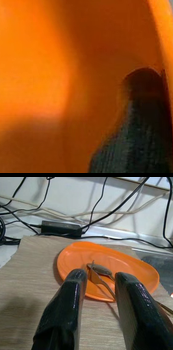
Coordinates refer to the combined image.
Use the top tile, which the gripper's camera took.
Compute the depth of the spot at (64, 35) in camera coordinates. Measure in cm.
14.6 cm or so.

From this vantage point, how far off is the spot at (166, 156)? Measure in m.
It's about 0.060 m away.

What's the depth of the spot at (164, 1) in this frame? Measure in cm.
The camera is 6.6 cm from the spot at (164, 1).

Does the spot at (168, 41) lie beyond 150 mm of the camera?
no

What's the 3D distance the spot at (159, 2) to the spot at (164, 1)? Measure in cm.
That's roughly 0.1 cm.

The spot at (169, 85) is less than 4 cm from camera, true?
no

